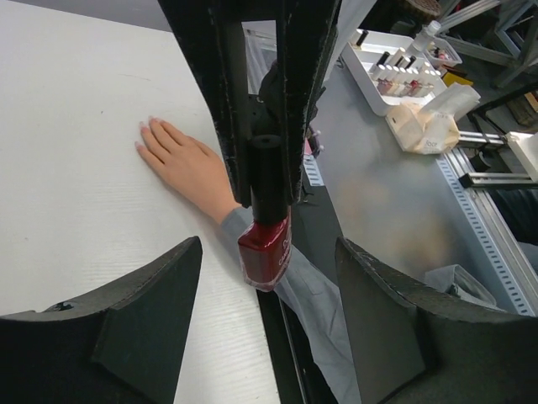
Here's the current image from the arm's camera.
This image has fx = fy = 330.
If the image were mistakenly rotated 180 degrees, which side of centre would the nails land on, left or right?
Right
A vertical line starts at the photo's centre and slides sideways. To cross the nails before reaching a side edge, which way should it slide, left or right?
Left
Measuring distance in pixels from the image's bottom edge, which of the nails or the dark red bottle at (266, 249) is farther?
The nails
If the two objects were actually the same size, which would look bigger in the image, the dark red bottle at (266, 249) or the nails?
The dark red bottle
